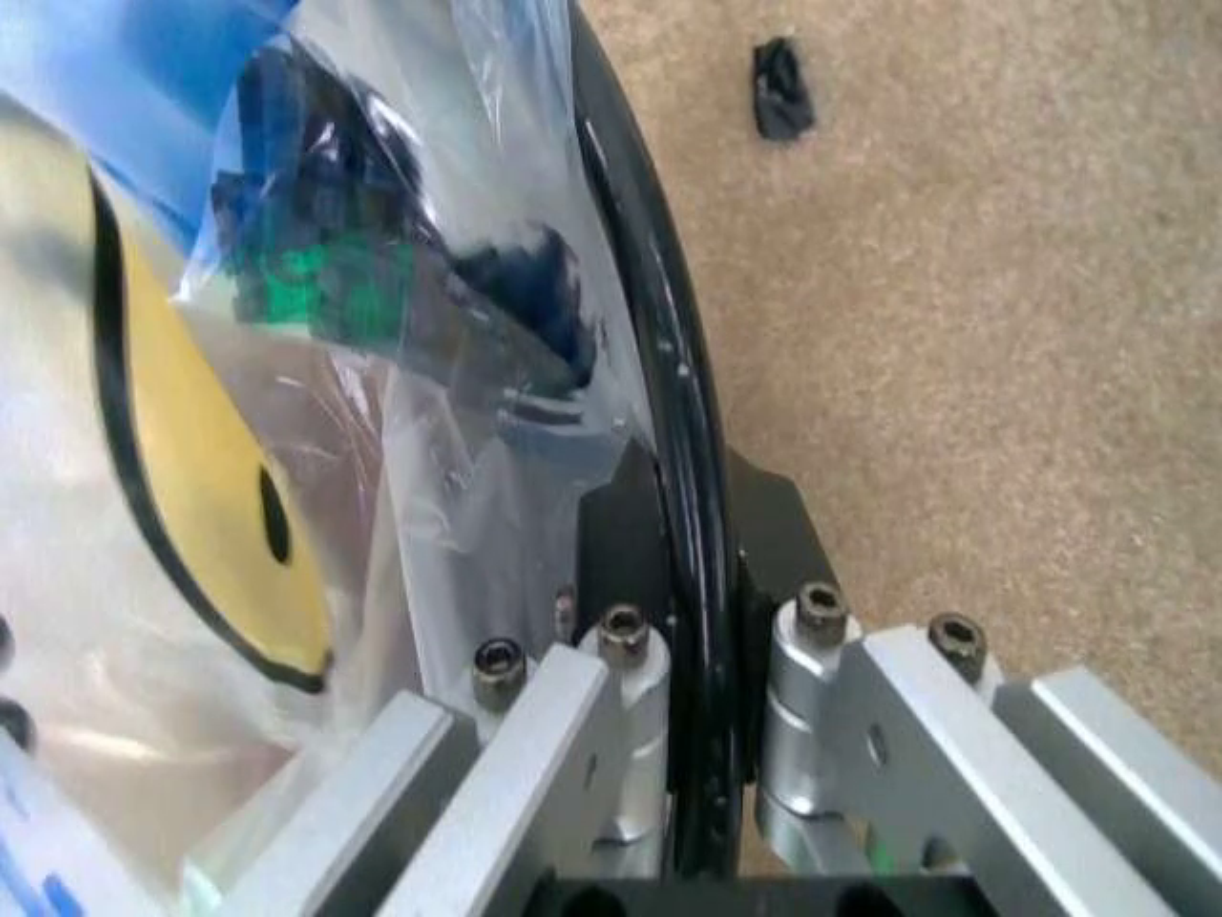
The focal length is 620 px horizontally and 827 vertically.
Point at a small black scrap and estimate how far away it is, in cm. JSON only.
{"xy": [783, 100], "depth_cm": 38.9}
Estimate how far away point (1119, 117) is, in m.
0.331
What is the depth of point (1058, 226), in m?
0.335
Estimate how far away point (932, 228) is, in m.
0.357
